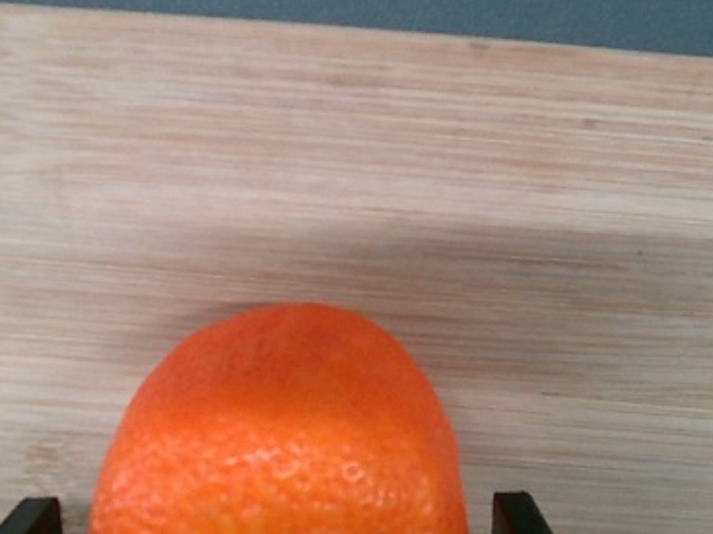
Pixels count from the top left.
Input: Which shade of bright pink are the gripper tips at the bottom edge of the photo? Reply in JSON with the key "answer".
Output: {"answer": "The gripper tips are not pink; they are black."}
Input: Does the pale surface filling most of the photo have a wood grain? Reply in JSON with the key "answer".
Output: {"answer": "yes"}
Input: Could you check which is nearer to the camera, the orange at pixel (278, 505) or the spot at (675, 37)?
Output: The orange at pixel (278, 505).
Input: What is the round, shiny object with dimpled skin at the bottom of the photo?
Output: It is an orange citrus fruit, such as a mandarin.
